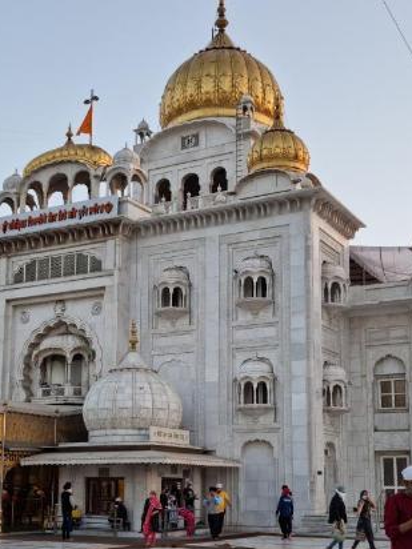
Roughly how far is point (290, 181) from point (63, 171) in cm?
966

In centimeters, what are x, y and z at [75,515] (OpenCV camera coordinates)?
(-356, 654, 2208)

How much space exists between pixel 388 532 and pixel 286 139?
21.6 m

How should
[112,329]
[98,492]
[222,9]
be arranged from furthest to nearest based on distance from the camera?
[222,9] > [112,329] > [98,492]

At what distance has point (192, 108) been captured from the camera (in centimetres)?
3067

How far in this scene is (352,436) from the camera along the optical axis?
25.7 meters

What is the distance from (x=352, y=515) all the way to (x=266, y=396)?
434 cm

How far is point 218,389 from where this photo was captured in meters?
24.8

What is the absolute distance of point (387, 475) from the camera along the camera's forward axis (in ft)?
82.8

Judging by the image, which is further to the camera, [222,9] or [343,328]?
[222,9]

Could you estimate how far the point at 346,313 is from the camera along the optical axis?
2655cm

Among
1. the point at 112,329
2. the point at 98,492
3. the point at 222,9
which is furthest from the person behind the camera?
the point at 222,9

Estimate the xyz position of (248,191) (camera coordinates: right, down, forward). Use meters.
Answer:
(1.33, -2.60, 26.55)

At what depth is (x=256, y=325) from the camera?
81.7 ft

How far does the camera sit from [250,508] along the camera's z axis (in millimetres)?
23351

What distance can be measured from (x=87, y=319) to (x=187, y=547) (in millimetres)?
11490

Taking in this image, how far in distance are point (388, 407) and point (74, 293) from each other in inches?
429

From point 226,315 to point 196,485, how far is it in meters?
5.26

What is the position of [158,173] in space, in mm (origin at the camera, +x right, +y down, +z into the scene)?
(-1767, -3651, 30728)

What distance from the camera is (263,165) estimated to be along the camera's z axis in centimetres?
2661

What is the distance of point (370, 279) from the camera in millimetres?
37340

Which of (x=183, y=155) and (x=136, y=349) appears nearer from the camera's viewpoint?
(x=136, y=349)

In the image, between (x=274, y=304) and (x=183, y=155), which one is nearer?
(x=274, y=304)
